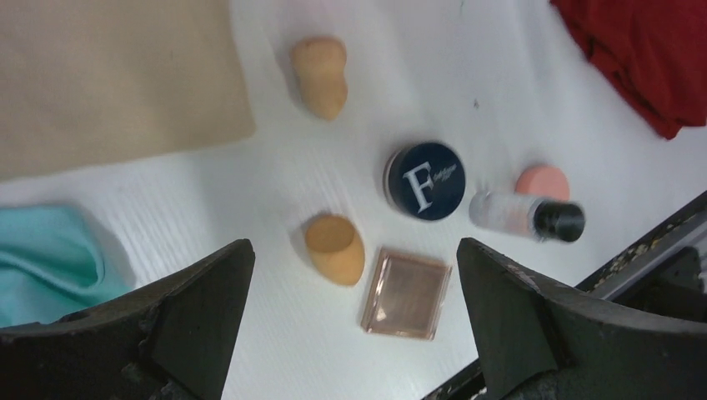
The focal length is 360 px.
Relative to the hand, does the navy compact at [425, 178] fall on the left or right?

The answer is right.

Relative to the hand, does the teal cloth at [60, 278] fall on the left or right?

The answer is left.

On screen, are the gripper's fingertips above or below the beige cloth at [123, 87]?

The gripper's fingertips appear below the beige cloth at [123, 87] in the picture.

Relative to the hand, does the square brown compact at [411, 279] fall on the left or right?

The answer is right.

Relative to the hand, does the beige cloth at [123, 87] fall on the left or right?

The answer is left.

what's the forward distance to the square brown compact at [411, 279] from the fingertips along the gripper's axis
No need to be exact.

6 cm or so.

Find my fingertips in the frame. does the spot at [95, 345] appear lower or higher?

The spot at [95, 345] is lower in the frame.

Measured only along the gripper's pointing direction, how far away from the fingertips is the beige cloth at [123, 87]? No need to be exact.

11 cm or so.

